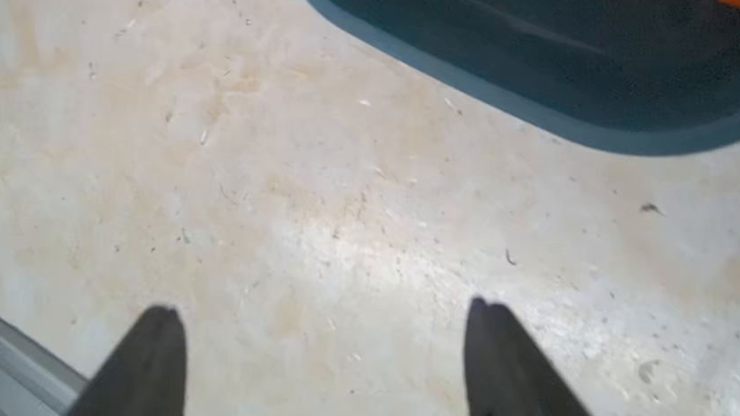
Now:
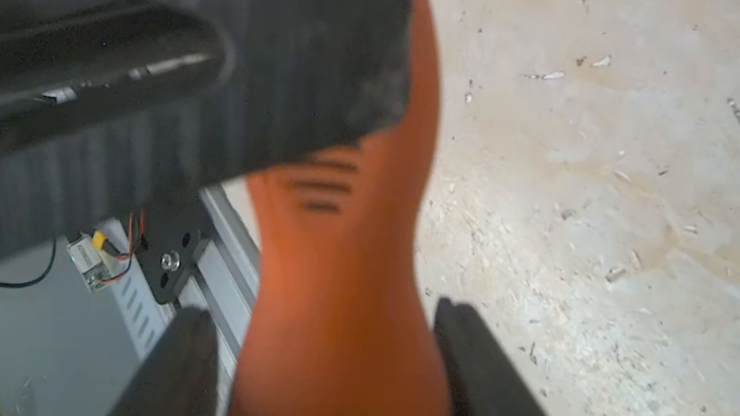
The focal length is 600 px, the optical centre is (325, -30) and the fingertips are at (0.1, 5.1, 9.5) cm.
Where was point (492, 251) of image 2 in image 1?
[141, 180]
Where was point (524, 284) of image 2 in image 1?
[165, 189]
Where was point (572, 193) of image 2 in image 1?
[166, 98]
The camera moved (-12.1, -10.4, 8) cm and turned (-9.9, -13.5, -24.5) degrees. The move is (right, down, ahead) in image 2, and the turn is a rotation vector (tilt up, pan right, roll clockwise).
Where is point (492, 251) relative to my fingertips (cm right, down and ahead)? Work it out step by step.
In image 1: (141, 180)
Lens distortion: small
With the camera's turn undone = (141, 180) rotated by (9.9, 13.5, 24.5) degrees = (245, 6)
Shift in x = 245 − 492 = -247 px
Pixels from centre = 245 − 325 = -80 px
Depth = (focal length × move right − pixels from centre × move ahead) / shift = (600 × (-12.1) − (-80) × 8) / (-247) = (-7260 − (-640)) / (-247) = -6620 / (-247) = 26.8 cm
Right of the camera ≈ 7.5 cm
Down from the camera ≈ 11.7 cm
Offset = (right, down, depth) − fingertips = (7.5, 11.7, 26.8) − (0.1, 5.1, 9.5) = (7.4, 6.6, 17.3) cm
Between the fingers? no
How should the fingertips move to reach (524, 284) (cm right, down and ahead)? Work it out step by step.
In image 1: (165, 189)
Lens distortion: small
With the camera's turn undone = (165, 189) rotated by (9.9, 13.5, 24.5) degrees = (261, 23)
Shift in x = 261 − 524 = -263 px
Pixels from centre = 261 − 325 = -64 px
Depth = (focal length × move right − pixels from centre × move ahead) / shift = (600 × (-12.1) − (-64) × 8) / (-263) = (-7260 − (-512)) / (-263) = -6748 / (-263) = 25.7 cm
Right of the camera ≈ 8.5 cm
Down from the camera ≈ 12.5 cm
Offset = (right, down, depth) − fingertips = (8.5, 12.5, 25.7) − (0.1, 5.1, 9.5) = (8.4, 7.4, 16.2) cm
Between the fingers? no
